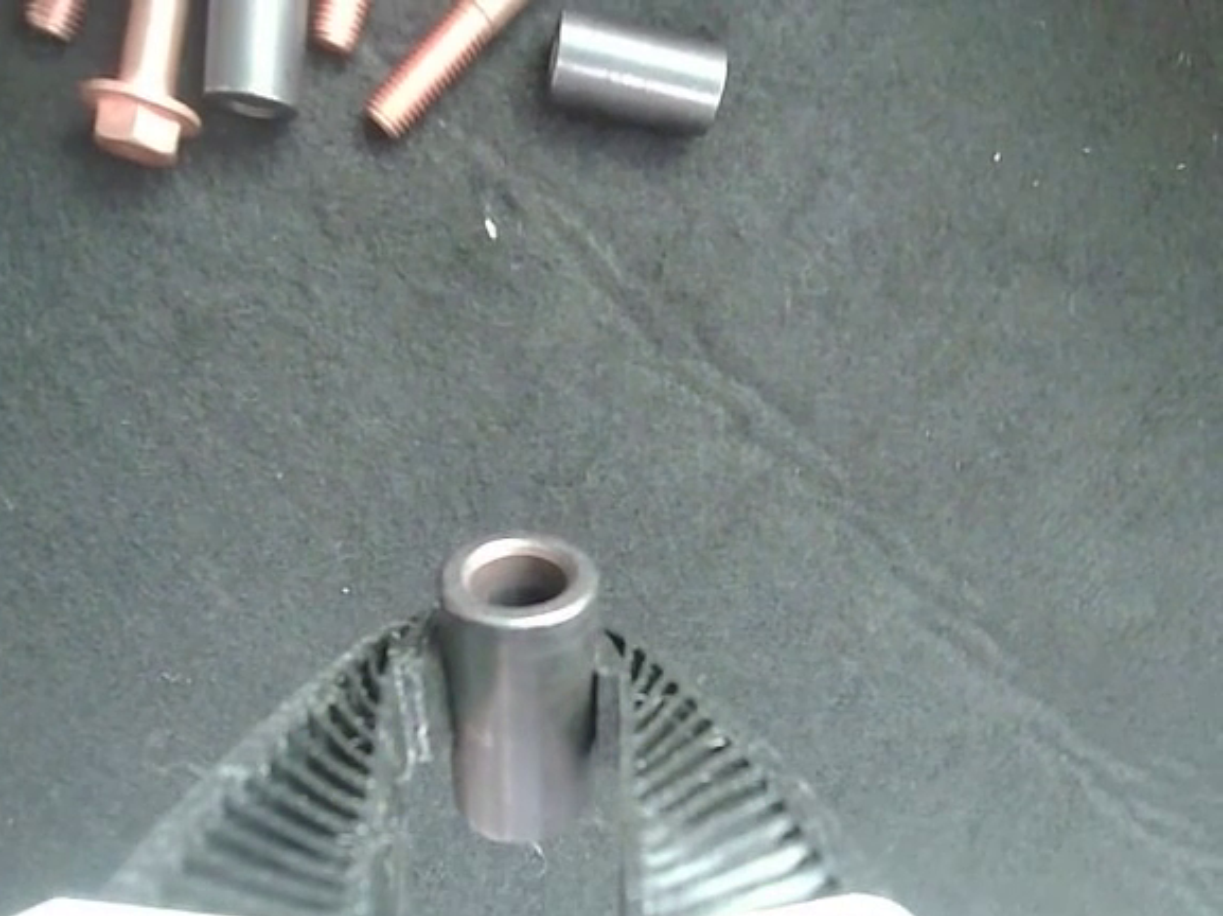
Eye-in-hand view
(1) 8 millimeters wide hole, the dark-grey metal sleeve pass or not
Yes or no?
Solution: No.
(2) What length does the dark-grey metal sleeve have?
Solution: Approximately 41 millimeters.
(3) From where this photo was taken, how far away is the dark-grey metal sleeve?
Solution: Approximately 116 millimeters.
